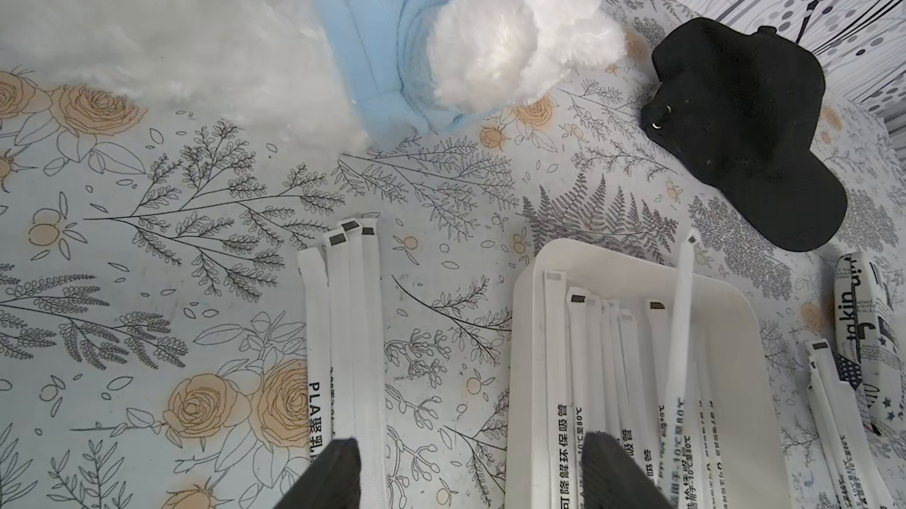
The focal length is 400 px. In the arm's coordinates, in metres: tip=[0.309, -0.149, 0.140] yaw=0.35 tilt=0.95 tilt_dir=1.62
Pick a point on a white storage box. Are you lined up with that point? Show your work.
White storage box: at (616, 276)
Spot straight below the gripper: (371, 434)
Error right in the picture ≈ 0.158 m
Error up in the picture ≈ 0.091 m
Picture right, in the arm's axes = (cos(yaw), sin(yaw)) = (cos(0.35), sin(0.35)) = (0.939, 0.343)
Picture up, in the arm's axes = (-sin(yaw), cos(yaw)) = (-0.343, 0.939)
Move = error right * picture right + error up * picture up = 0.158 * (0.939, 0.343) + 0.091 * (-0.343, 0.939) = (0.117, 0.140) m
Target = tip + move = (0.309, -0.149) + (0.117, 0.140) = (0.426, -0.009) m
Distance to move = sqrt(0.117^2 + 0.140^2) = 0.182 m
Lined up (within 0.02 m)? 0.182 >= 0.02, so no
